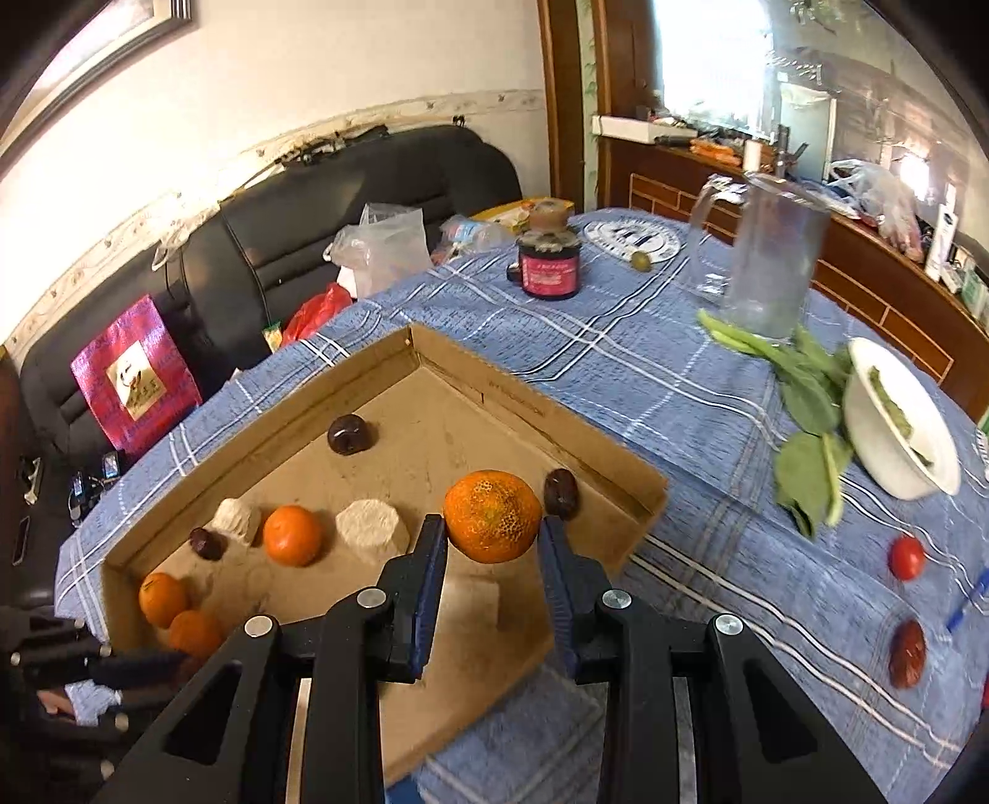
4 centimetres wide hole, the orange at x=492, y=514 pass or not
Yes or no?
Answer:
Yes
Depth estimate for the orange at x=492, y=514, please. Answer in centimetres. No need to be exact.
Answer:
Around 11 centimetres
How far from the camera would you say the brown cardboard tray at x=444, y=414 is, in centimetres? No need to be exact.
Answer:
Around 25 centimetres
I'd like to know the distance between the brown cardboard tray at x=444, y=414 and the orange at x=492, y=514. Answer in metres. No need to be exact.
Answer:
Around 0.14 metres
